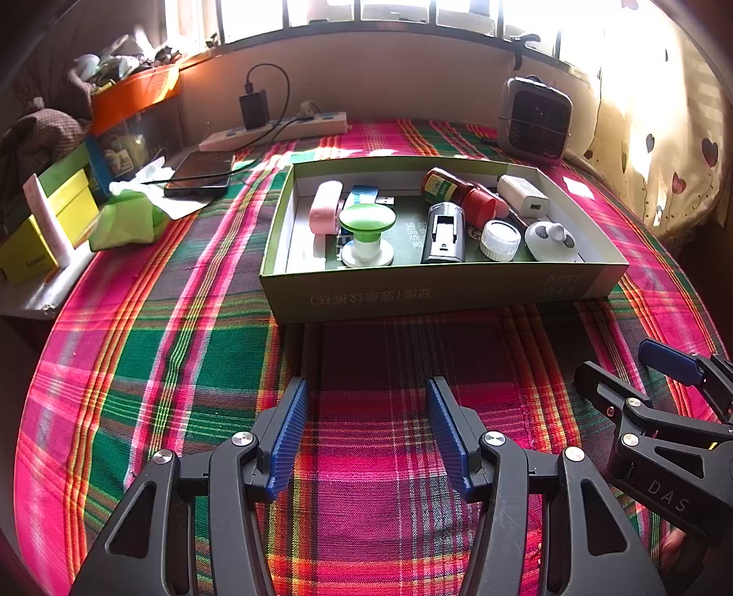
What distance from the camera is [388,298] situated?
13.9 centimetres

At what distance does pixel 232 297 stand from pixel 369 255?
3.60 inches

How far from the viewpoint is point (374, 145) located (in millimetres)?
339

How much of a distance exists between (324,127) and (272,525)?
18.75 inches

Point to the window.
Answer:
(390, 18)

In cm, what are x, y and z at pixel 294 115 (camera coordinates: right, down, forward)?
(-14.4, -39.6, 45.8)

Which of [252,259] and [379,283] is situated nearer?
[379,283]

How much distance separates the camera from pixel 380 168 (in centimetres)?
22.5

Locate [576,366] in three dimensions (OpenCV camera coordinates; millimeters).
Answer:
(123, 32, 129)

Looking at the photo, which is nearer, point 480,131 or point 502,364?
point 502,364

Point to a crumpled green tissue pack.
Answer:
(125, 223)

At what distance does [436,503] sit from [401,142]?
1.355 ft

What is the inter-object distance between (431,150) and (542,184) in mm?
167

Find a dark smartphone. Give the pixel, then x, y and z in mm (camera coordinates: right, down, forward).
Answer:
[200, 169], at (-202, -174, 271)

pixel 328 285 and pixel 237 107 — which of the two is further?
pixel 237 107

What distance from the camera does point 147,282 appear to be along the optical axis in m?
0.180

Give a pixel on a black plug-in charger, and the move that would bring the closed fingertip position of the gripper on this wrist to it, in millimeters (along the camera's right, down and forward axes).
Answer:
(254, 107), offset (-183, -372, 221)

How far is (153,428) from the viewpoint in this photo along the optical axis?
10.9 centimetres

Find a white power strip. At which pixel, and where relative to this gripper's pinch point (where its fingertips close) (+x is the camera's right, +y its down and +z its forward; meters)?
(319,126), offset (-0.072, -0.326, 0.242)

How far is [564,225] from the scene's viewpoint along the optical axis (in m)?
0.205

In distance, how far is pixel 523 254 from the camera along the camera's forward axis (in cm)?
18.7

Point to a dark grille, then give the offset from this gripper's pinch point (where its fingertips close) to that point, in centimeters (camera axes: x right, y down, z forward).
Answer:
[538, 119], offset (25.6, -31.8, 15.5)

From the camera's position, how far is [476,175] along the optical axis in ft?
0.763
